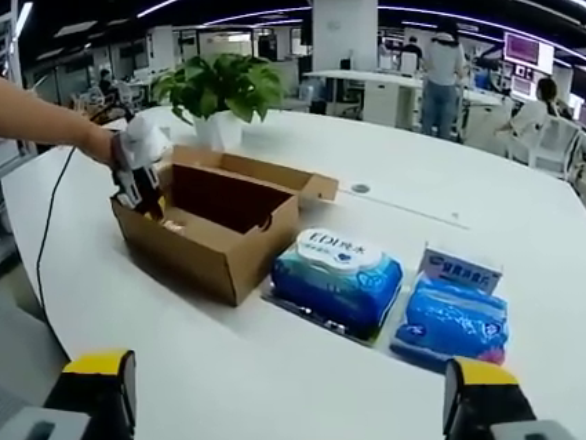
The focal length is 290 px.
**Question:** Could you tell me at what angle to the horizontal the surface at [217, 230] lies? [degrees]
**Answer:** 3 deg

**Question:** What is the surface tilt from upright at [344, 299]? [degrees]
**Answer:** 15 deg

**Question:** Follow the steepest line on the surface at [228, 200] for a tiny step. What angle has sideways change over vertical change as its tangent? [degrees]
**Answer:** 6 deg

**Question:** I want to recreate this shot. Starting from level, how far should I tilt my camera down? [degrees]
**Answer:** 33 deg

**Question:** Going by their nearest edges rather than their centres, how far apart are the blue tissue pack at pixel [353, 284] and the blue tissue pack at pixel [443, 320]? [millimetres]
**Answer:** 20 millimeters

